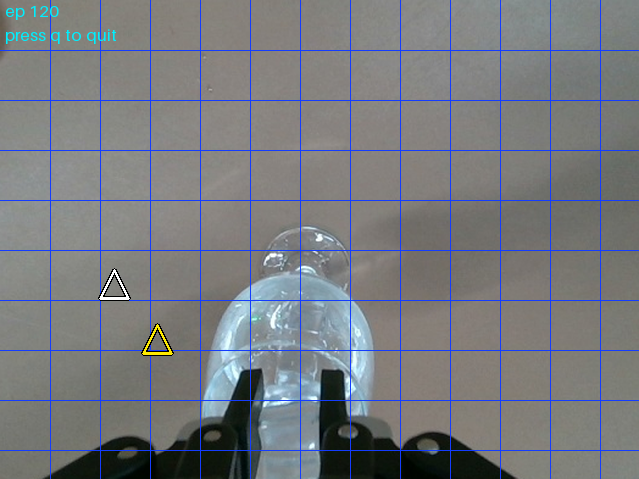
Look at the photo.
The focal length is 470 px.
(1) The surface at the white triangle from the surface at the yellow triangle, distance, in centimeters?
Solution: about 5.7 cm
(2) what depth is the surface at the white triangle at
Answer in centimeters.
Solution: about 38.1 cm
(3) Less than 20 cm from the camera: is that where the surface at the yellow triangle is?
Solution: no
